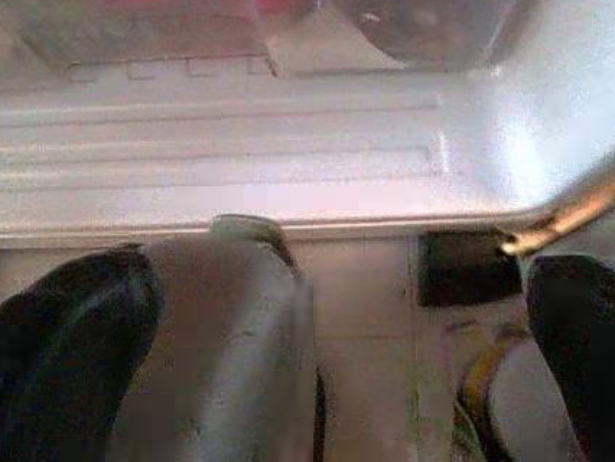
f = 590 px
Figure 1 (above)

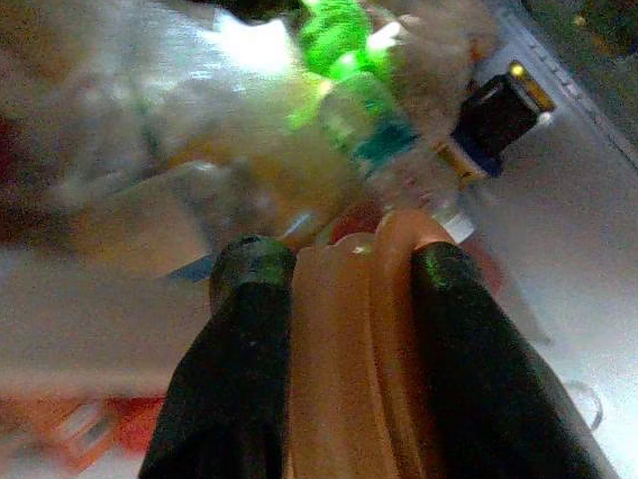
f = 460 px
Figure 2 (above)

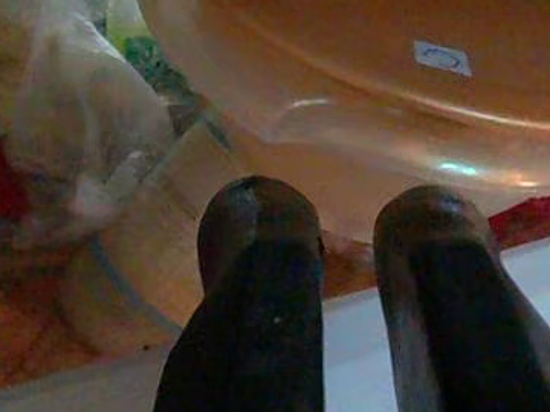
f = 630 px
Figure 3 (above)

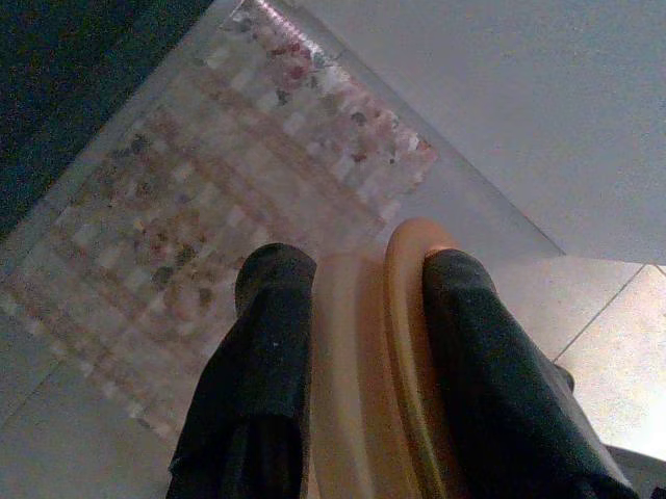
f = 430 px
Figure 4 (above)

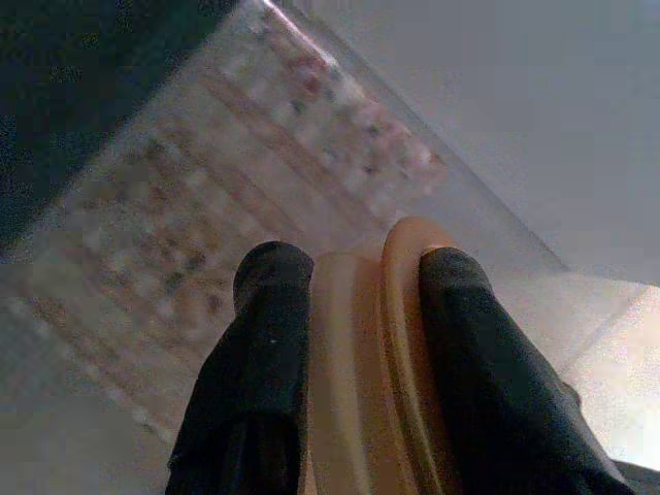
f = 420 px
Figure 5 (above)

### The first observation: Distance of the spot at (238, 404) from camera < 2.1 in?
No.

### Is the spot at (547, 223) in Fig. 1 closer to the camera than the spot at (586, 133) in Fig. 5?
No.

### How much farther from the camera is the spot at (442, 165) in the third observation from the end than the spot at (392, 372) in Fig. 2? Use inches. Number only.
2.6

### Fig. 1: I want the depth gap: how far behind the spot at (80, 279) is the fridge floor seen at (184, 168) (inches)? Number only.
15.4

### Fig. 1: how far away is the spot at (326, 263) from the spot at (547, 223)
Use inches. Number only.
7.7

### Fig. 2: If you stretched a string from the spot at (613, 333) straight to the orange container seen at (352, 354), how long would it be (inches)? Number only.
17.6

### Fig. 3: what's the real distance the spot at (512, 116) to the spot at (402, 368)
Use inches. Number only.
2.5

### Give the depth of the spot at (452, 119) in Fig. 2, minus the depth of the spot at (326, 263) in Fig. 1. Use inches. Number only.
-4.3

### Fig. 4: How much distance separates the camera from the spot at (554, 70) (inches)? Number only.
13.6

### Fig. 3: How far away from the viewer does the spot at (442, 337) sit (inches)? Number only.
2.6

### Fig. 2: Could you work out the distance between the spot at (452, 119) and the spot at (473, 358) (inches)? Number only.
16.0

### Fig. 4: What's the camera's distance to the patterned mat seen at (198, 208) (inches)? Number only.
25.3

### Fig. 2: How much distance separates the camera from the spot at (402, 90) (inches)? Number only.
15.5

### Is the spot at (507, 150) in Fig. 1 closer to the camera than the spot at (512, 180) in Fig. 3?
No.

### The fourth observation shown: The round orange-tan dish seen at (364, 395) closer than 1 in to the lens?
No.

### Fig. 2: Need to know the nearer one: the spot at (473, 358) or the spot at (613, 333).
spot at (473, 358)

